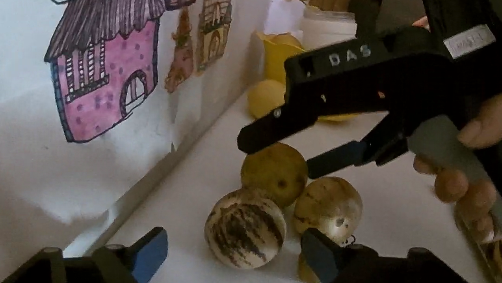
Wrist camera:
Is the round striped fruit at pixel (246, 227) less than 2 centimeters wide?
a) No b) Yes
a
The round striped fruit at pixel (246, 227) stays where it is. Does the dull yellow-green round fruit at pixel (329, 205) need to be moved left or right to reach it?
a) right b) left
b
